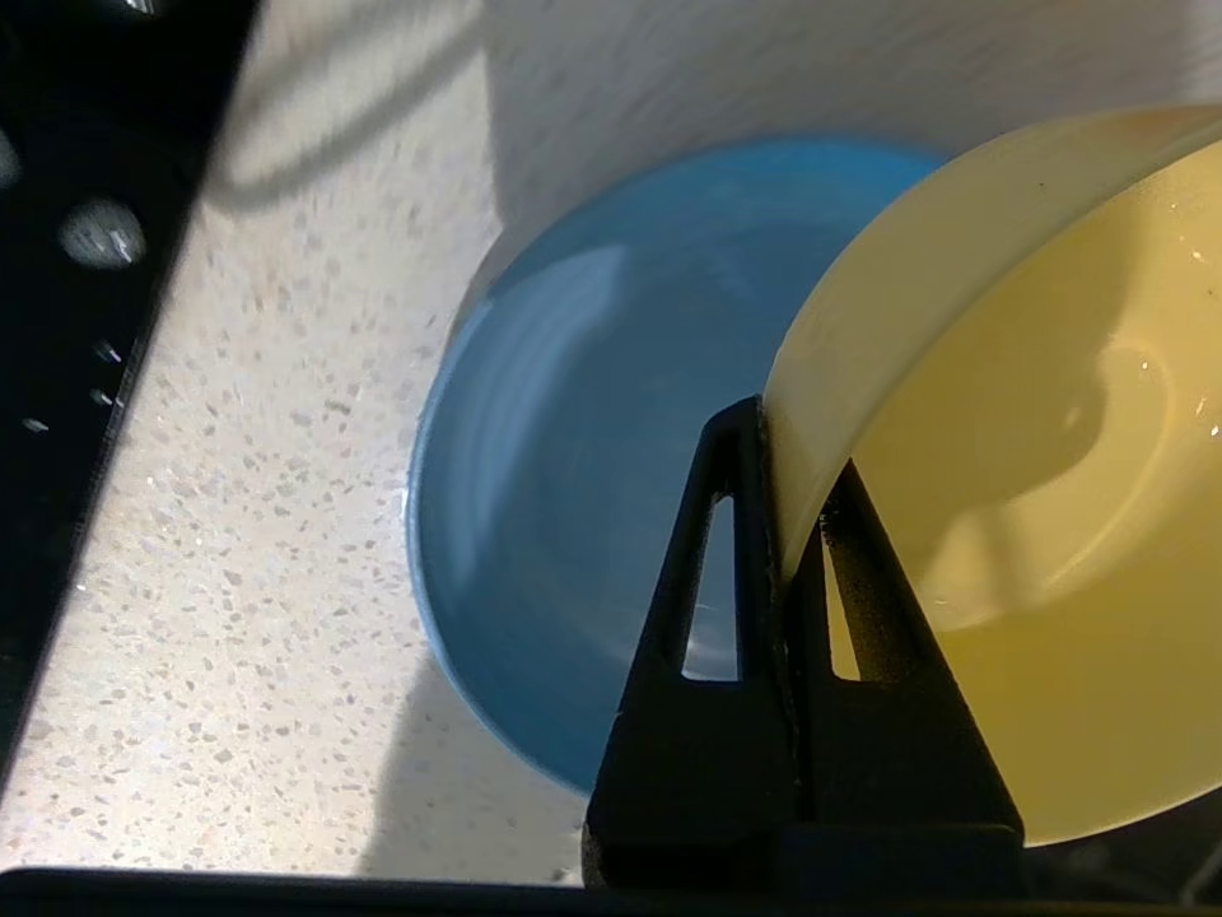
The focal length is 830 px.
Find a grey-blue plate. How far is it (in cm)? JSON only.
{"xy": [579, 447], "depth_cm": 23.1}
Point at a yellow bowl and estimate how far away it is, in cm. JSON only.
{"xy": [1138, 483], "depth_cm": 16.1}
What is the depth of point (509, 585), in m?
0.239
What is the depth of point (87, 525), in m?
0.219
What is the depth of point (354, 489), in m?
0.232
